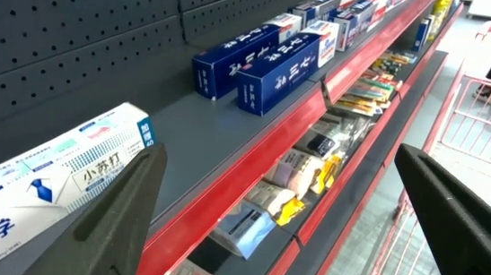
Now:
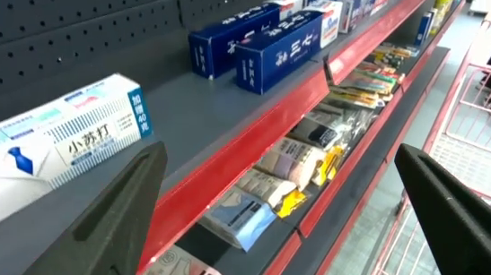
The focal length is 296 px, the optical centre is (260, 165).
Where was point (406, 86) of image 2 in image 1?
[403, 92]
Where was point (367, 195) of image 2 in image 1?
[365, 200]
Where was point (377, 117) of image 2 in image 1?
[374, 125]
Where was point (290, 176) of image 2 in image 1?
[289, 185]
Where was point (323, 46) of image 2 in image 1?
[321, 65]
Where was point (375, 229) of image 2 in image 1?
[373, 233]
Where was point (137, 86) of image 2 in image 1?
[146, 115]
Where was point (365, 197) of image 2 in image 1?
[364, 201]
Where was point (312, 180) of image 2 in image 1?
[311, 188]
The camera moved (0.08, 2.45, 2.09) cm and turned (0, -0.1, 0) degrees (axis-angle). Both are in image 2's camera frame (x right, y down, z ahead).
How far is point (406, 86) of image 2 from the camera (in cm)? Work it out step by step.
Same point in image 1: (403, 92)
Lens distortion: small
Corrected for the turn = (403, 92) rotated by (0, 0.1, 0) degrees = (404, 92)
Parallax in y = 92 − 86 = 6 px, too small to triangulate
Estimated depth ≈ 126.0 cm
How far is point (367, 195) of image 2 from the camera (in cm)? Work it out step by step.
Same point in image 1: (365, 200)
Lens distortion: small
Corrected for the turn = (365, 200) rotated by (0, 0.1, 0) degrees = (366, 200)
Parallax in y = 200 − 195 = 5 px, too small to triangulate
Estimated depth ≈ 134.8 cm
